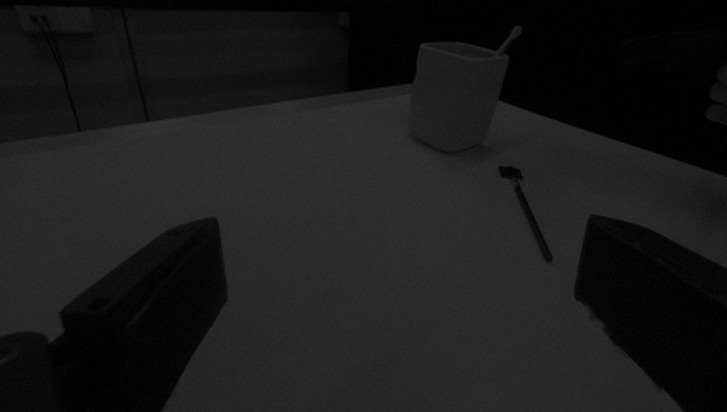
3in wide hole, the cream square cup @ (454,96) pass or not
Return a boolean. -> false
